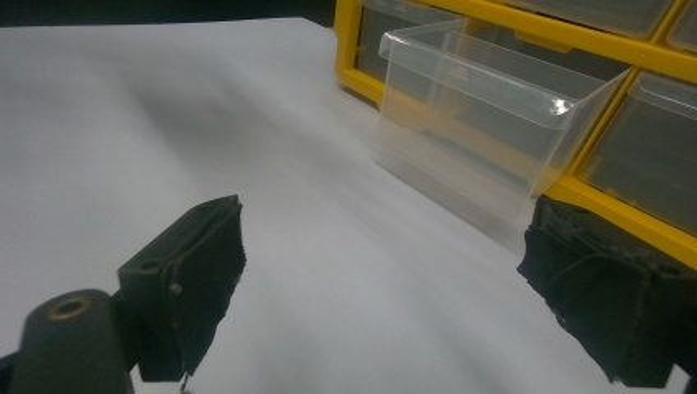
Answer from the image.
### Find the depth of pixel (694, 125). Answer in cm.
20.4 centimetres

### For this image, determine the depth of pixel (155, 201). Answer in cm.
22.6 centimetres

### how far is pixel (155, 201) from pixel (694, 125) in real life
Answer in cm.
32.5 centimetres

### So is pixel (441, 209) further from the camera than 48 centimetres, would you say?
no

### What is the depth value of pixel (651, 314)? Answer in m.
0.062 metres

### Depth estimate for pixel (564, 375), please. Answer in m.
0.168 metres

